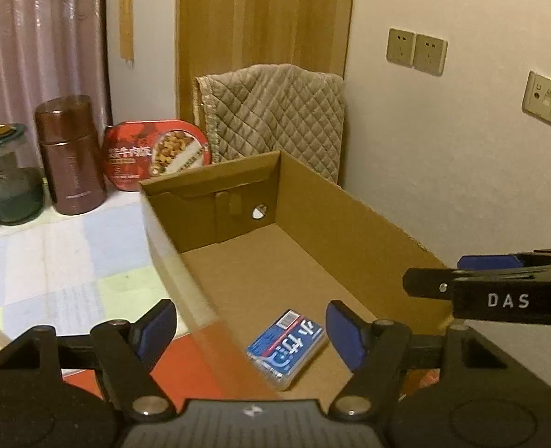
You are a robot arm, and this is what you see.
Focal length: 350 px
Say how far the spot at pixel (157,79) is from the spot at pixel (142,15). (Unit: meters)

0.202 m

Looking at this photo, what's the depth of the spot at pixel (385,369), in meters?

0.075 m

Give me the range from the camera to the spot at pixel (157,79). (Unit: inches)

29.6 in

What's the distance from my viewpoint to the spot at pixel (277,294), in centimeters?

44.5 cm

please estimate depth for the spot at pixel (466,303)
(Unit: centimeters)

15.0 cm

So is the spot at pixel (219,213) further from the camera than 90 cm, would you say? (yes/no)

No

